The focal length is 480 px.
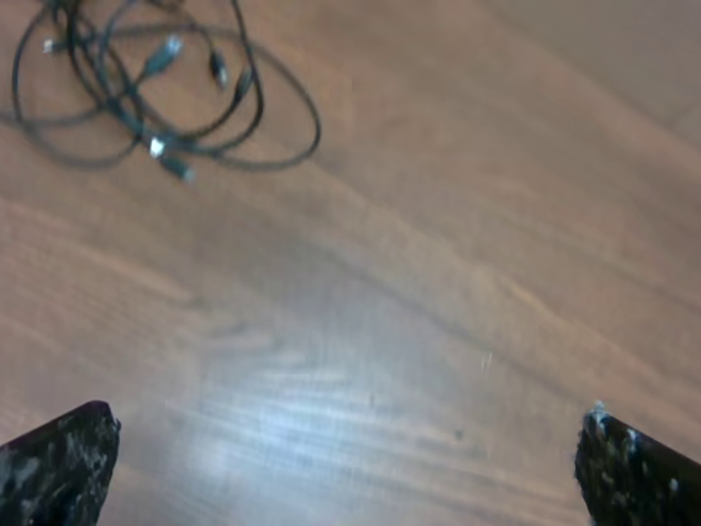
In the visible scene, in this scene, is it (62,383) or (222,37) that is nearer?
(62,383)

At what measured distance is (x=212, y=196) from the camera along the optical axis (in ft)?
1.30

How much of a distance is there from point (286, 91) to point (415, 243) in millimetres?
194

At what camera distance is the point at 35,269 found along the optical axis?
33.2 cm

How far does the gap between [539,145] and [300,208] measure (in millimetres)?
313

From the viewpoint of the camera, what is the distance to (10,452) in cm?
7.0

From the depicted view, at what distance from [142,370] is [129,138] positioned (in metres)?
0.19

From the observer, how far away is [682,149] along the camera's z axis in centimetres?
65.2

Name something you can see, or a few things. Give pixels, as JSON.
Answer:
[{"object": "cables", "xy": [156, 143]}]

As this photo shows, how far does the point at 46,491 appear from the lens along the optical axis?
2.96 inches

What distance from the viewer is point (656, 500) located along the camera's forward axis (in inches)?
2.83

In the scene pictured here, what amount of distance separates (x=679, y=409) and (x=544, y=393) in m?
0.17

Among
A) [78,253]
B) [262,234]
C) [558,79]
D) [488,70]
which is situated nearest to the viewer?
[78,253]

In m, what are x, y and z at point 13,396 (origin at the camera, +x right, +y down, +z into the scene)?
(-0.214, 0.085, 0.301)

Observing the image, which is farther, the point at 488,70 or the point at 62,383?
the point at 488,70

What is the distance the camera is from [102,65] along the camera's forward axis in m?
0.41

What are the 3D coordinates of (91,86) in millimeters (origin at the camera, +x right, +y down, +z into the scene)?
(-218, -148, 397)

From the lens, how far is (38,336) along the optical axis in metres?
0.32
